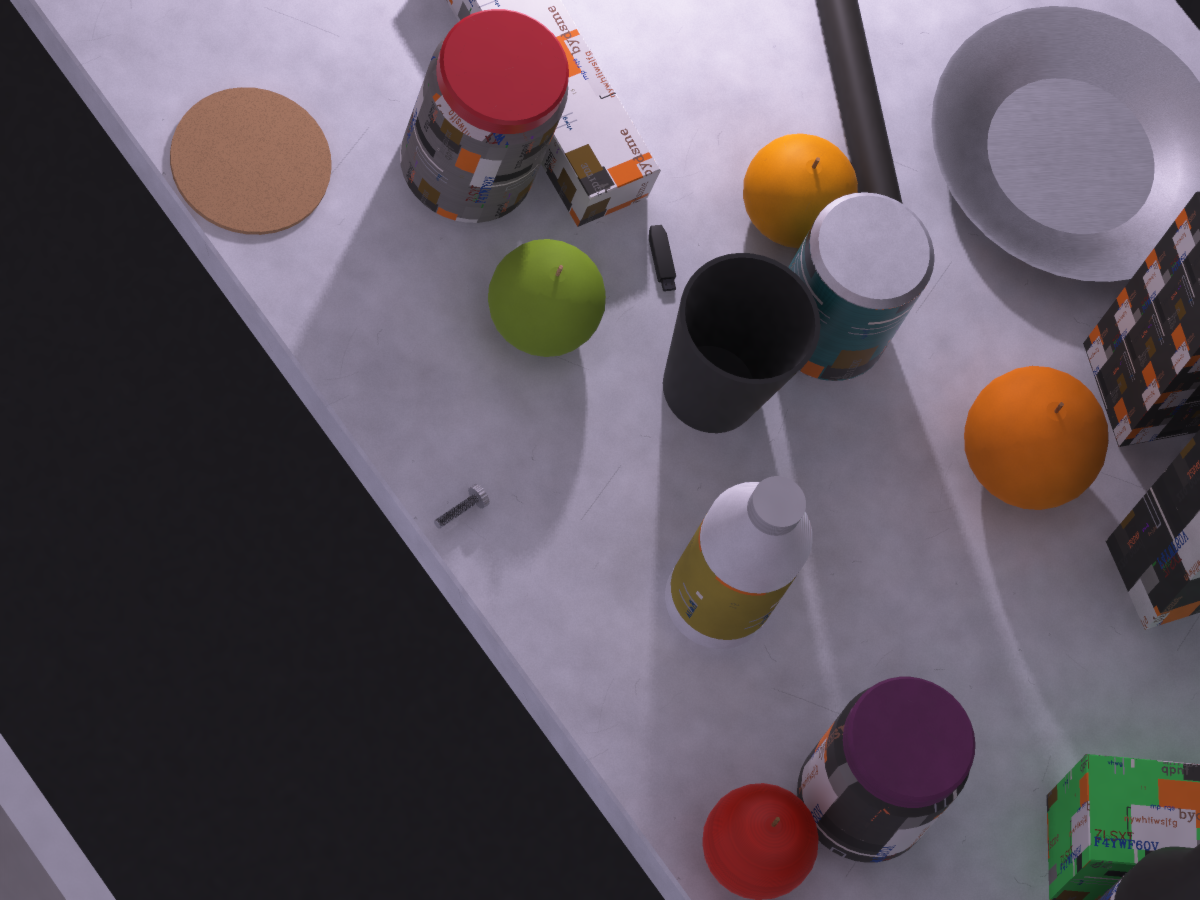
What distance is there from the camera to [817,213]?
246.0 centimetres

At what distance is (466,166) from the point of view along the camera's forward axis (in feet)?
7.88

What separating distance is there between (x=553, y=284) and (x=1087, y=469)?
328 mm

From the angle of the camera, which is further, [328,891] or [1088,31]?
[328,891]

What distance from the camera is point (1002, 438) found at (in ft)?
7.92

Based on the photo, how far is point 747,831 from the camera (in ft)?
7.52

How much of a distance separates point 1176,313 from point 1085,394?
76 mm

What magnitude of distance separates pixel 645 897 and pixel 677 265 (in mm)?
774

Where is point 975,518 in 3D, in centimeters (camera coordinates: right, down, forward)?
(22.1, 4.0, 246.3)

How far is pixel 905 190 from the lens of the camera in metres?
2.54

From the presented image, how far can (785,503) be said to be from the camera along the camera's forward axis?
2.27 meters

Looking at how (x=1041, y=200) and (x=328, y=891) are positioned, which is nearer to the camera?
(x=1041, y=200)

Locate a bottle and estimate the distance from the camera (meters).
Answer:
(740, 562), 2.296 meters

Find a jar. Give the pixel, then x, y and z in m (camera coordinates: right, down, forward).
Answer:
[485,115], at (-0.065, -0.189, 2.356)

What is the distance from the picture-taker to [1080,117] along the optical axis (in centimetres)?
258.3

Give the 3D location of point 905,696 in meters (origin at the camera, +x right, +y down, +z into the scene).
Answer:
(0.167, 0.135, 2.289)

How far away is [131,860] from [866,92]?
0.89 metres

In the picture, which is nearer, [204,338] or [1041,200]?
[1041,200]

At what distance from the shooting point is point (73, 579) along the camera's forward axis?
3.13 m
